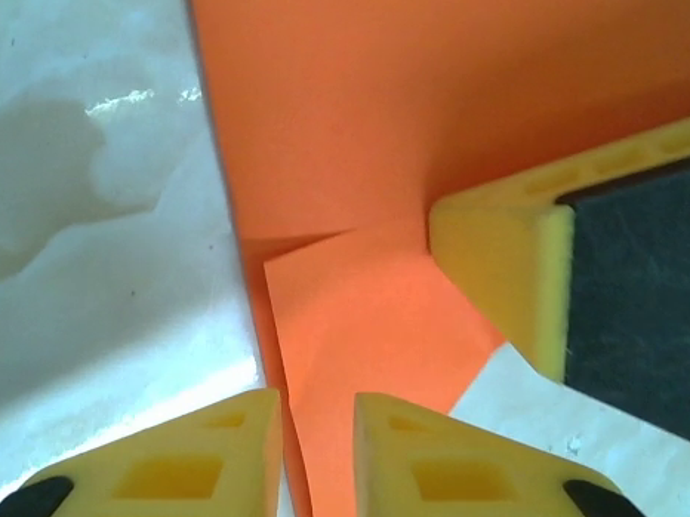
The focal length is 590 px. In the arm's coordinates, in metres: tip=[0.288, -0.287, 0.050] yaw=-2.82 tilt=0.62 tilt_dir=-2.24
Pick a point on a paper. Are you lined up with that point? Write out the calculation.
Paper: at (359, 297)
Spot straight below the gripper: (231, 346)
Gap right in the picture ≈ 0.031 m
Gap up in the picture ≈ 0.008 m
Picture right, in the arm's axes = (cos(yaw), sin(yaw)) = (cos(-2.82), sin(-2.82)) = (-0.949, -0.316)
Picture up, in the arm's axes = (-sin(yaw), cos(yaw)) = (0.316, -0.949)
Move = gap right × picture right + gap up × picture up = 0.031 × (-0.949, -0.316) + 0.008 × (0.316, -0.949) = (-0.027, -0.017) m
New position = tip + move = (0.288, -0.287) + (-0.027, -0.017) = (0.261, -0.304) m
Distance to move = √((-0.027)² + (-0.017)²) = 0.032 m
Lined up (within 0.02 m)? 0.032 ≥ 0.02, so no
